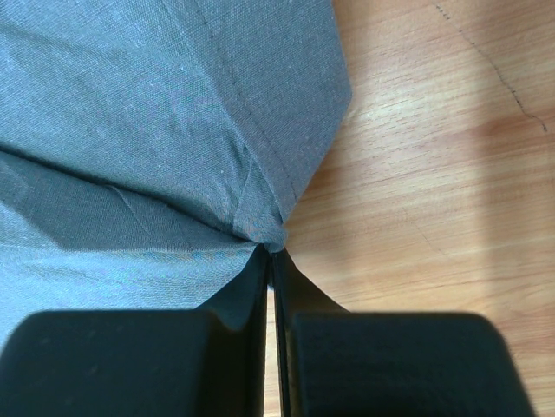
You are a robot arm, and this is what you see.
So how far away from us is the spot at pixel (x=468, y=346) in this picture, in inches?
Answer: Somewhere near 1.2 inches.
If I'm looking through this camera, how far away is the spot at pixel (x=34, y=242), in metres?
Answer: 0.152 metres, roughly.
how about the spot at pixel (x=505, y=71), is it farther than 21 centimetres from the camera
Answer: Nope
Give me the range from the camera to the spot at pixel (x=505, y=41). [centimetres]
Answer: It's about 10.5 centimetres away.
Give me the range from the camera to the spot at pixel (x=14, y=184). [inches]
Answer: Depth: 5.7 inches.
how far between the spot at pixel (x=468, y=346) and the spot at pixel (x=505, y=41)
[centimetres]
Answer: The distance is about 11.3 centimetres.
